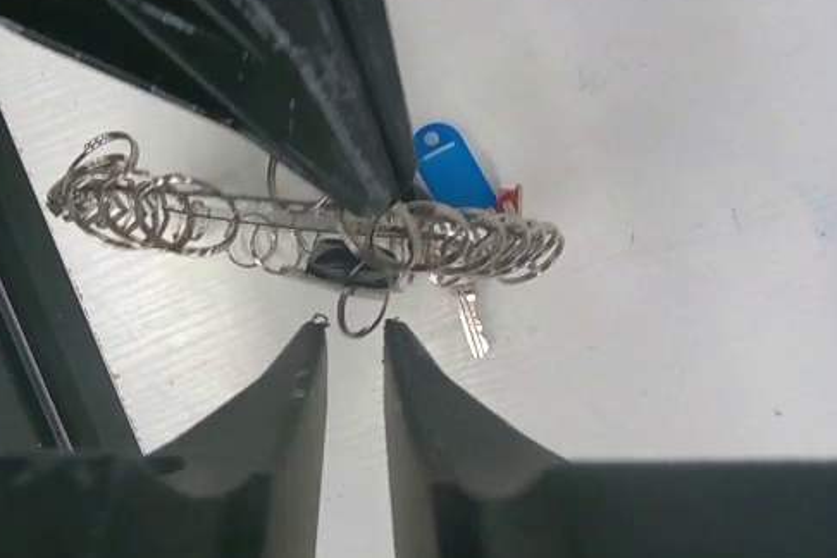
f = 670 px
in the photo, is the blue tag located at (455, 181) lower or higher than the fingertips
higher
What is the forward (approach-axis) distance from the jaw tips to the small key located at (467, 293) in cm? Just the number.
8.5
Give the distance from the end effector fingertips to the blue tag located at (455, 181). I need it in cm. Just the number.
13.4
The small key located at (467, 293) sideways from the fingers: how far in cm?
right 4.6
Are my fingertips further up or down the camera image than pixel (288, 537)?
up
